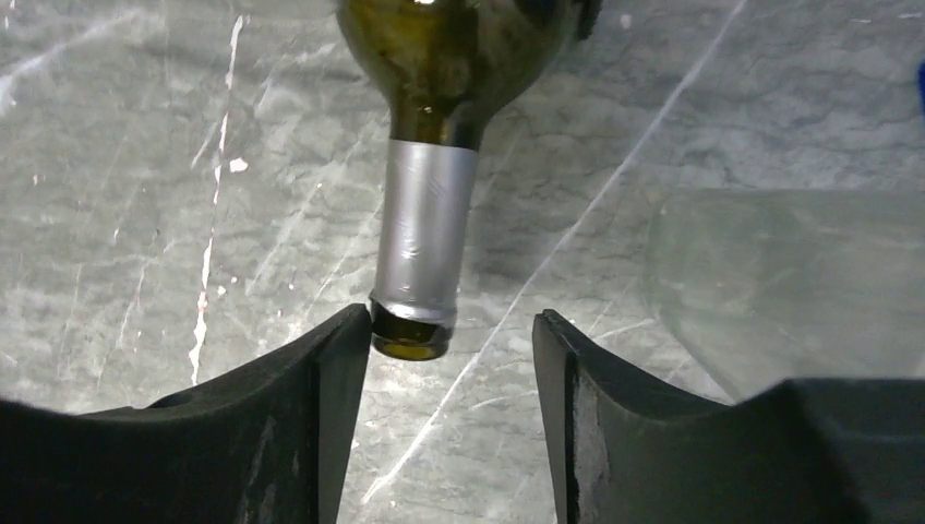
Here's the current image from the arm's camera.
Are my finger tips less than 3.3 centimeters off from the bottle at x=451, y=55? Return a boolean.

False

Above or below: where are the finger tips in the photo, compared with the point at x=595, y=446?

Above

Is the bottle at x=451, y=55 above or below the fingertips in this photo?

Above

